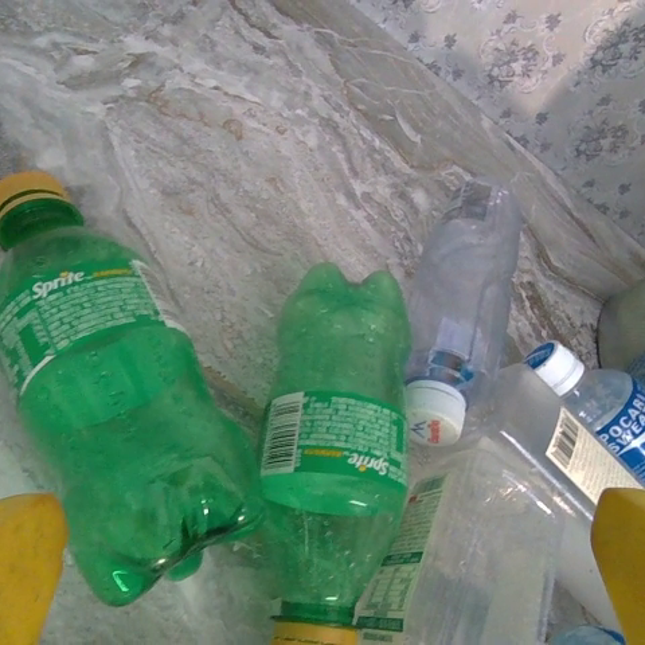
Someone sees this photo reflected in a mirror. Which half, left or right, should they look at to find the Pocari bottle located at 460,301?
Options: left | right
Answer: left
Which direction, left or right, do you sweep the yellow cap located at 18,188 to get it closer to the gripper, as the camera sees it?
Options: right | left
Answer: right
Someone sees this photo reflected in a mirror. Which half, right or left, should they look at to find the green bottle located at 157,470?
Options: right | left
Answer: right
Scanning the image like a line of English text, which would you come to first, the Pocari bottle located at 460,301 or the yellow cap located at 18,188?
Options: the yellow cap | the Pocari bottle
Answer: the yellow cap
